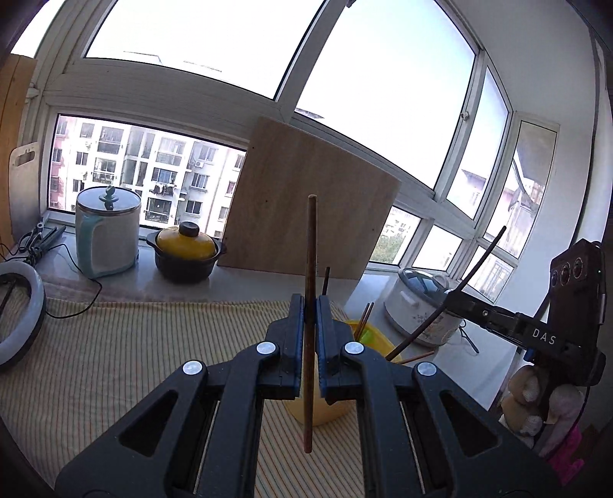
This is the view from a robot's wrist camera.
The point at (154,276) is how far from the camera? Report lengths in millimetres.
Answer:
460 millimetres
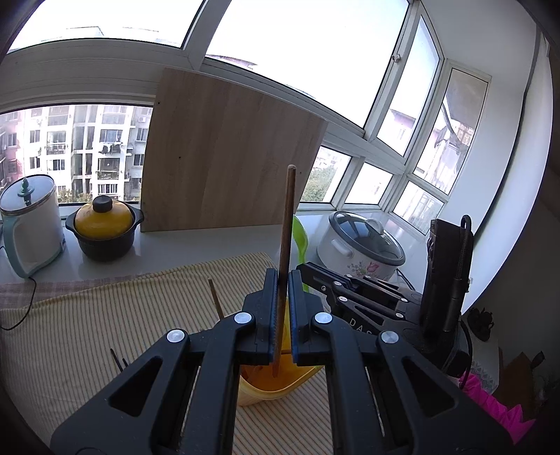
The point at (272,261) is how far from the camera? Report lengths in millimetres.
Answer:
582 millimetres
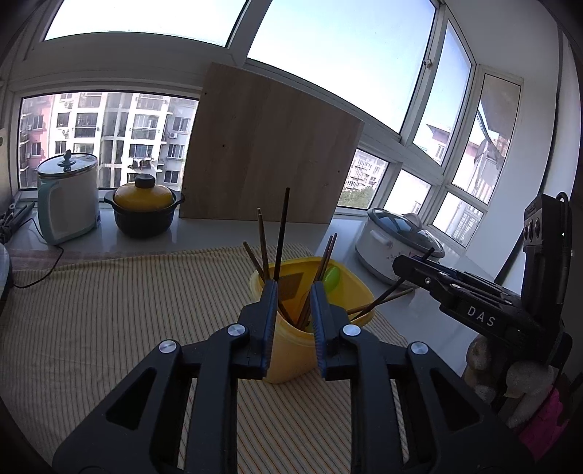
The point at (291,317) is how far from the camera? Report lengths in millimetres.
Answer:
342 millimetres
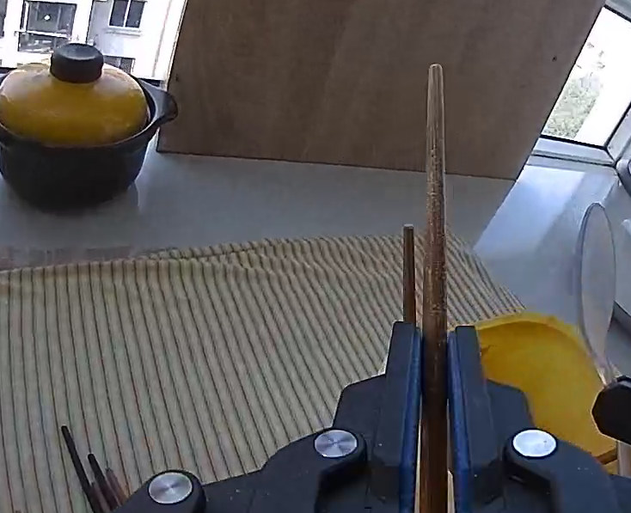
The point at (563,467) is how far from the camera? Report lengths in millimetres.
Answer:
70 millimetres
